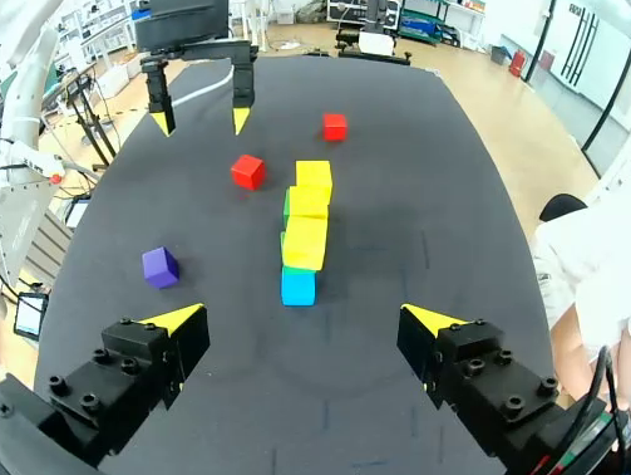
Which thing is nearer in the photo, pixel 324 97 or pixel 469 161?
pixel 469 161

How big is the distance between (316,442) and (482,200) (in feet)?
1.228

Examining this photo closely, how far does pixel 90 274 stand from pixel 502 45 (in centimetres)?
580.8

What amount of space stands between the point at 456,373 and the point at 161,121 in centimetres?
34.3

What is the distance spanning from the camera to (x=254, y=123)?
1.319 feet

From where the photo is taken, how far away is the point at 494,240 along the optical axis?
0.303 meters

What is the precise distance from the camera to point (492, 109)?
194.4 centimetres

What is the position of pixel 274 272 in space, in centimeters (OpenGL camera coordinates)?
(-4.3, -3.6, -27.5)

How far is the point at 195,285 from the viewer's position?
0.261 metres

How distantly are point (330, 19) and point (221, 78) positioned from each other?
130.89 inches

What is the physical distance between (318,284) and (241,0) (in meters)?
2.167

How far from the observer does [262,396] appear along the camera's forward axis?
210 mm

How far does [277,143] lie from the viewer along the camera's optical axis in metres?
0.377

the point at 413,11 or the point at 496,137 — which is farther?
the point at 413,11

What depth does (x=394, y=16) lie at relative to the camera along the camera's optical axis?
2.552m

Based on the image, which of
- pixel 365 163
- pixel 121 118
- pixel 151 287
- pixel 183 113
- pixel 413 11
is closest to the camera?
pixel 151 287

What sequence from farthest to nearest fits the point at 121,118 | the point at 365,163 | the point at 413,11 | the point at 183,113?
1. the point at 413,11
2. the point at 121,118
3. the point at 183,113
4. the point at 365,163

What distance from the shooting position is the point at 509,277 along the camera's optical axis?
0.903 feet

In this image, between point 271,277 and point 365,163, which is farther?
point 365,163

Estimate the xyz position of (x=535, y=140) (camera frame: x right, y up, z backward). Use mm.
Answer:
(2133, 880, -1776)

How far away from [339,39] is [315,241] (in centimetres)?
301.9

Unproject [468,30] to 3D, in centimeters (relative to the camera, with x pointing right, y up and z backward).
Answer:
(266.7, 345.7, -292.4)

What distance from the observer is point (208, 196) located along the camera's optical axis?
32.2cm
